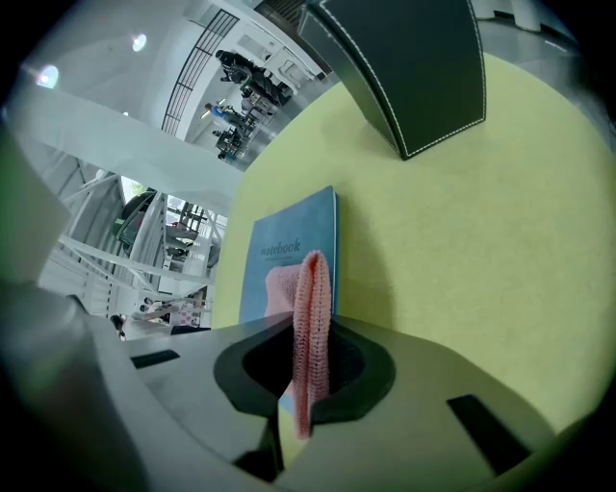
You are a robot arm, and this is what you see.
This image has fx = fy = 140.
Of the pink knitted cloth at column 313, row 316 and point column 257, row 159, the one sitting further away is point column 257, row 159.
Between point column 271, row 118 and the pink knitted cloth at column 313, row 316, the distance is 336.4 cm.
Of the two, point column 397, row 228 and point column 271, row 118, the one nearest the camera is point column 397, row 228.
